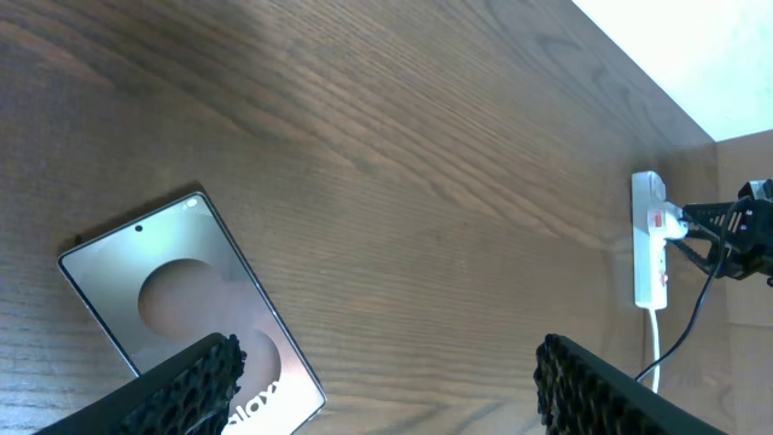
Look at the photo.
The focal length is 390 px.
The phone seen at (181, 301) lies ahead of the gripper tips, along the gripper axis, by 11.2cm.
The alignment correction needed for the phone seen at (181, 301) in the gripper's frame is 12.1cm left and 7.2cm down.
